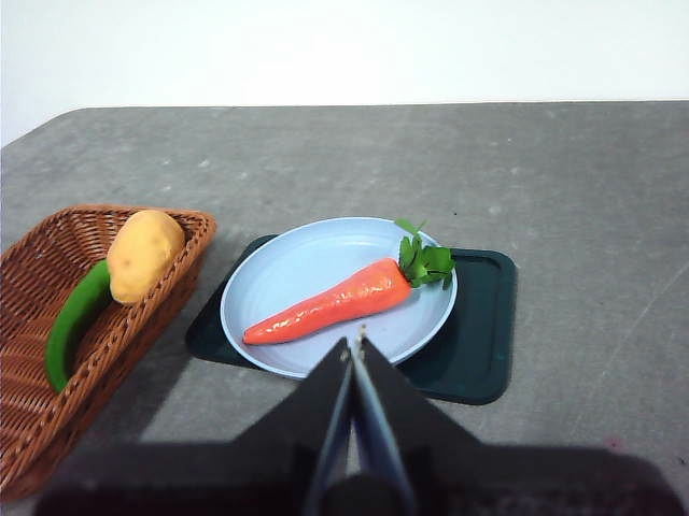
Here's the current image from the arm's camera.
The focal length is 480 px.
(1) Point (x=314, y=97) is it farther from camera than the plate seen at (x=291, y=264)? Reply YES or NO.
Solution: YES
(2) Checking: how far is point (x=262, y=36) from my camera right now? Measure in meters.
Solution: About 0.755 m
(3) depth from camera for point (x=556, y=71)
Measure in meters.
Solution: About 0.667 m
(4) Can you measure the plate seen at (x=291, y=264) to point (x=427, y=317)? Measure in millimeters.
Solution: About 145 mm
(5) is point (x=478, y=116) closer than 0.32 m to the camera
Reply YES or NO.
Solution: NO
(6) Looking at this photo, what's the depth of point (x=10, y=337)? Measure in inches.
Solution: About 17.6 in
